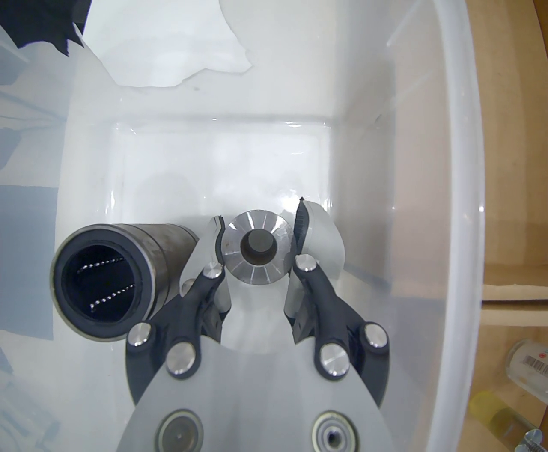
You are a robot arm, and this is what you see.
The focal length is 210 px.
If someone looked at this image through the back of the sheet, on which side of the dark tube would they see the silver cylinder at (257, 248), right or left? left
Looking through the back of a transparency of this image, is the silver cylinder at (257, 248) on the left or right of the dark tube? left
